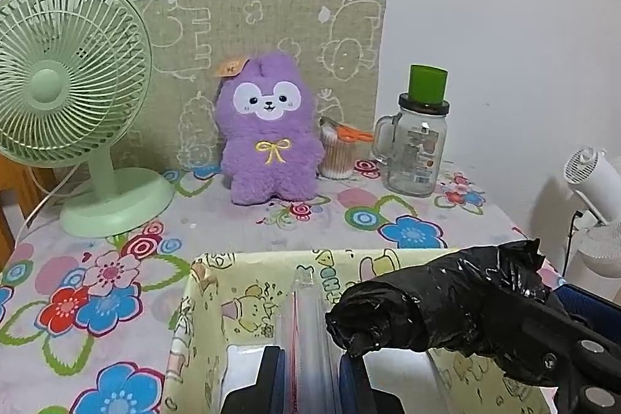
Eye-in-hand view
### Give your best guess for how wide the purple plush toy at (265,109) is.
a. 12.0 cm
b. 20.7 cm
a

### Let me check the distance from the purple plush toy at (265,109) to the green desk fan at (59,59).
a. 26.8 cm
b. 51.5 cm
a

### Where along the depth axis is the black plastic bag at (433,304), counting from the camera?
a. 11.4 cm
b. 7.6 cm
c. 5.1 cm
a

